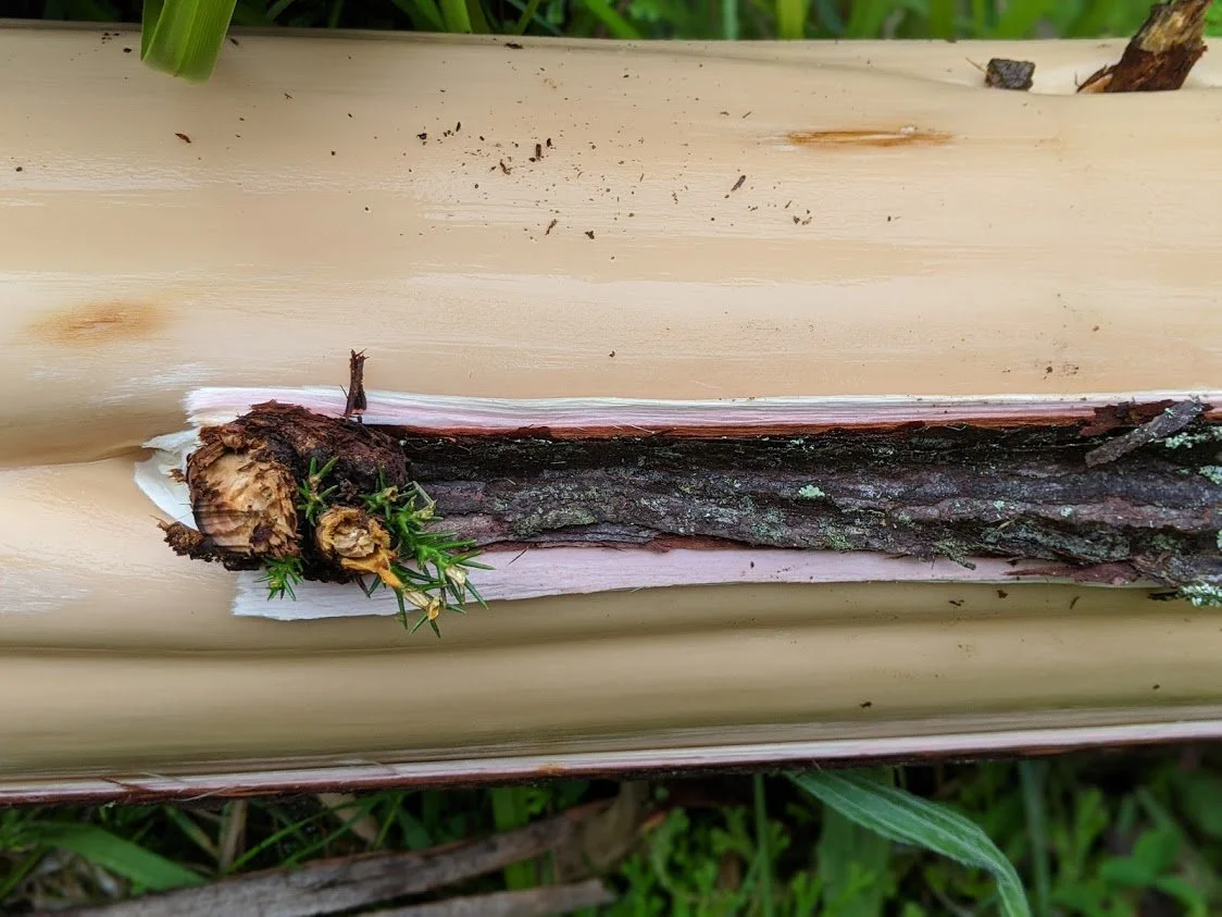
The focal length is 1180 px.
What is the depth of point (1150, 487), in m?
0.267
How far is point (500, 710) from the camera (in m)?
0.284
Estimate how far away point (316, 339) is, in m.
0.263
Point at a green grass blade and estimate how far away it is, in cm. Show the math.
Pixel: (114, 855)
Edge pixels: (29, 825), (202, 884)
Span in the image = √((202 − 29)² + (884 − 825)²) = 183 px
Real span ≈ 5.6 cm
Distance from the camera = focal length × real span / span in the image = 1180 × 5.6 / 183 = 36.1 cm
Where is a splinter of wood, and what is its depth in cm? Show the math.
Pixel: (1147, 433)
Edge pixels: (1086, 463), (1202, 405)
Span in the image = √((1202 − 1086)² + (463 − 405)²) = 130 px
Real span ≈ 2.9 cm
Distance from the camera = focal length × real span / span in the image = 1180 × 2.9 / 130 = 26.3 cm
